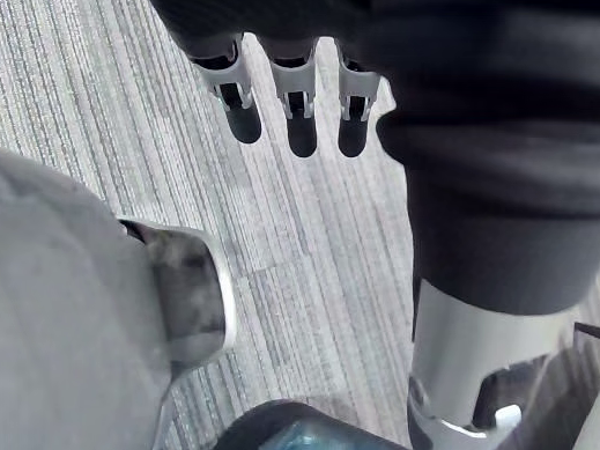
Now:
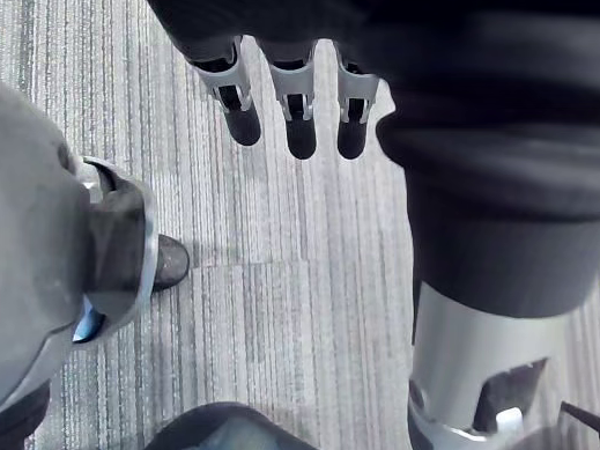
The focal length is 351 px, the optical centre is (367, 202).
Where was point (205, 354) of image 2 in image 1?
[232, 371]
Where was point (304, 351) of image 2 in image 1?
[326, 341]
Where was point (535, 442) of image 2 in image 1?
[556, 365]
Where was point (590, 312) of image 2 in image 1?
hidden
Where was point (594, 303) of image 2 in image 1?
hidden
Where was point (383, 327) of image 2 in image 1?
[397, 299]
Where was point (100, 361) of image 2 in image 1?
hidden
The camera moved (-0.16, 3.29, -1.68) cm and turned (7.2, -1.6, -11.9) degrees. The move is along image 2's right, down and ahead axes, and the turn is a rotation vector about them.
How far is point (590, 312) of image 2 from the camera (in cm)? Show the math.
Match in image 1: hidden, so can't triangulate
Depth by eye ~ 86.5 cm
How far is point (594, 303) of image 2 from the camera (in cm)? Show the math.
Match in image 1: hidden, so can't triangulate
Depth by eye ~ 88.6 cm
